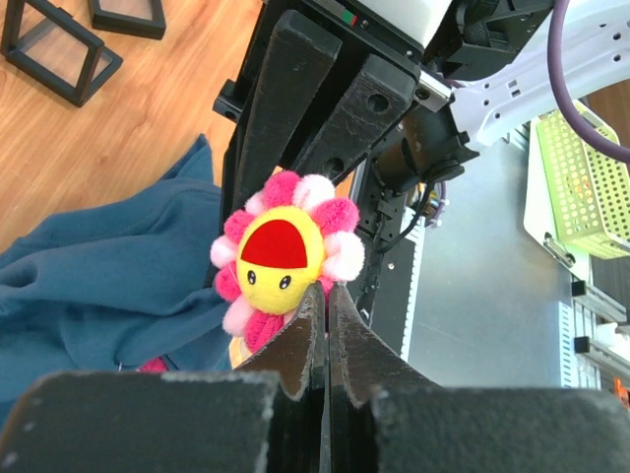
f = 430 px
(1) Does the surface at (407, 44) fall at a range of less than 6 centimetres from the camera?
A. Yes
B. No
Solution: B
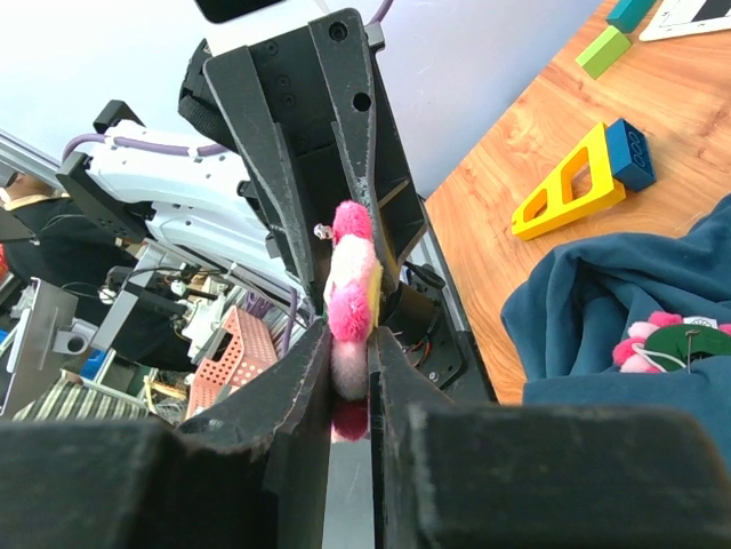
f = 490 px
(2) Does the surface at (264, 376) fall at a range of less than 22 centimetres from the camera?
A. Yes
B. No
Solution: A
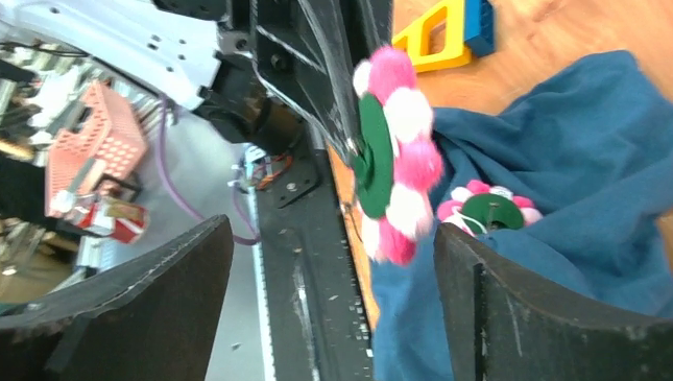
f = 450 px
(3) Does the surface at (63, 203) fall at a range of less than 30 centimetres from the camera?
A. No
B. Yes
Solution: A
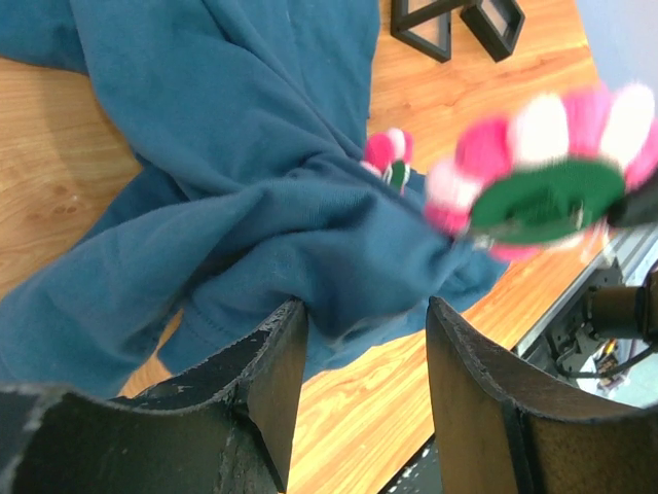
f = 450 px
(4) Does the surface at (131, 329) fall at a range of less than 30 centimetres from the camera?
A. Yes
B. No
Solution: A
